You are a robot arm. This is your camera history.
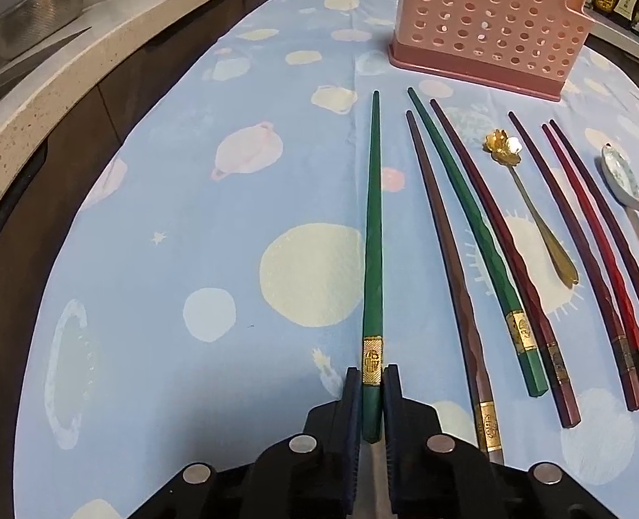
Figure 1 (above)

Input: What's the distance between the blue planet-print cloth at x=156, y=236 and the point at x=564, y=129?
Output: About 32.4 cm apart.
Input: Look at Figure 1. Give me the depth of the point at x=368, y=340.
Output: 13.3 cm from the camera.
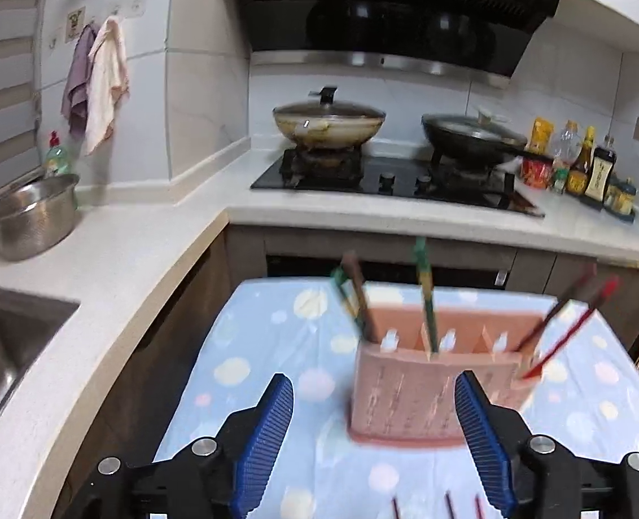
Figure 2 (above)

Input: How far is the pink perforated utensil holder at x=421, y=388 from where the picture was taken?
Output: It's about 27.0 cm away.
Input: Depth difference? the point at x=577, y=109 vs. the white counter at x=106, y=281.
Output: That's about 51.6 cm.
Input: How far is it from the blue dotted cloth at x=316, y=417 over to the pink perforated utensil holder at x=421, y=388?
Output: Roughly 14.0 cm in a straight line.
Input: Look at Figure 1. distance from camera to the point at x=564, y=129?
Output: That's 23.6 cm.
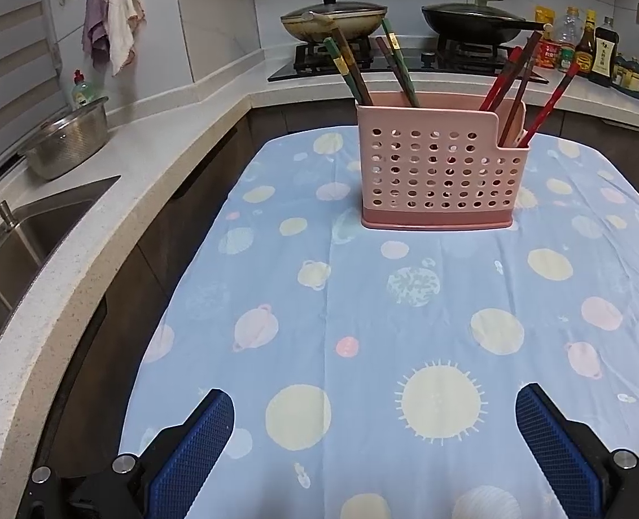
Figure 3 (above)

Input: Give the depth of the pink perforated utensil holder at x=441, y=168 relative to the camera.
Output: Maybe 33.2 cm.
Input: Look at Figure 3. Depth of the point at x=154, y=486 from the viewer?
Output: The point at x=154, y=486 sits about 6.2 cm away.
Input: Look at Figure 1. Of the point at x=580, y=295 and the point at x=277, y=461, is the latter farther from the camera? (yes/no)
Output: No
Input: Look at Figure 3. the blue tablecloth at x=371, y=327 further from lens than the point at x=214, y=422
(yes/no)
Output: Yes
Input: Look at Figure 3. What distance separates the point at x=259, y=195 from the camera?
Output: Somewhere near 48.4 cm.
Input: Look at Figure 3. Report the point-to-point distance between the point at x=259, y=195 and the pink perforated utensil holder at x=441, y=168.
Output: They're about 25.8 cm apart.
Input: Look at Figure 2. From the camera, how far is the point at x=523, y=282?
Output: Its depth is about 76.3 cm.
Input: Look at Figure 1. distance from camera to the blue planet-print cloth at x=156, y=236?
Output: 17.1 cm, roughly.
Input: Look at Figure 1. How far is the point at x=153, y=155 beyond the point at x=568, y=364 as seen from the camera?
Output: The gap is 9.0 cm.
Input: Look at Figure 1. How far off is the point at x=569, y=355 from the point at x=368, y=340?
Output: Around 9.6 cm.
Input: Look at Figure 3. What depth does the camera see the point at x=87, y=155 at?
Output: Maybe 67.1 cm.
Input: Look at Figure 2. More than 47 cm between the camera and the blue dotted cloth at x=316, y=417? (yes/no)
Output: No
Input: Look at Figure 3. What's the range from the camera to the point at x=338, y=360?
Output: 27.5 cm from the camera.
